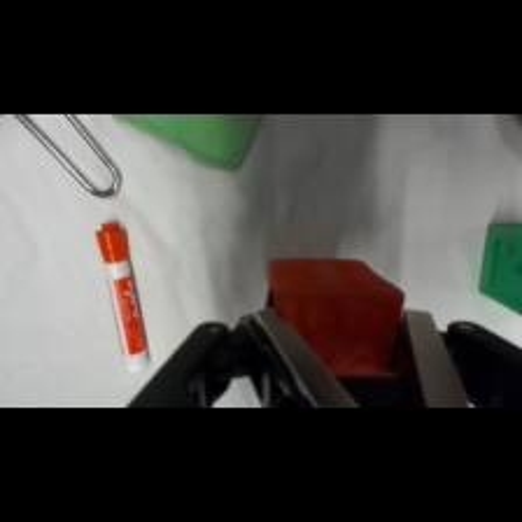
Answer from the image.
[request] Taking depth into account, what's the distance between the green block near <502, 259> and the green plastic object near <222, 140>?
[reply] 21.3 cm.
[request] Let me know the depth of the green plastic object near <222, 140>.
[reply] 17.9 cm.
